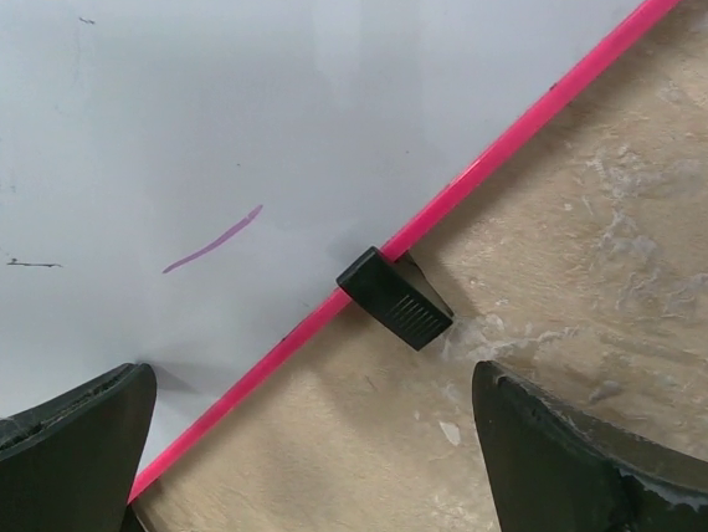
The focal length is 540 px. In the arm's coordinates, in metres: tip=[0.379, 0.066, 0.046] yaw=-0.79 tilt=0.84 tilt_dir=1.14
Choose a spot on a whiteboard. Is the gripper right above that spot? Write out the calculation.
Whiteboard: pixel (116, 155)
Spot straight below the gripper: (349, 355)
Gap right in the image: about -0.023 m
Gap up in the image: about 0.054 m
Image right, in the arm's axes = (cos(yaw), sin(yaw)) = (cos(-0.79), sin(-0.79)) = (0.704, -0.710)
Image up, in the arm's axes = (-sin(yaw), cos(yaw)) = (0.710, 0.704)
Move = gap right * image right + gap up * image up = -0.023 * (0.704, -0.710) + 0.054 * (0.710, 0.704) = (0.022, 0.054) m
Target = tip + move = (0.379, 0.066) + (0.022, 0.054) = (0.401, 0.120) m
Length of the move = sqrt(0.022^2 + 0.054^2) = 0.058 m
Lined up (within 0.02 m)? 0.058 >= 0.02, so no
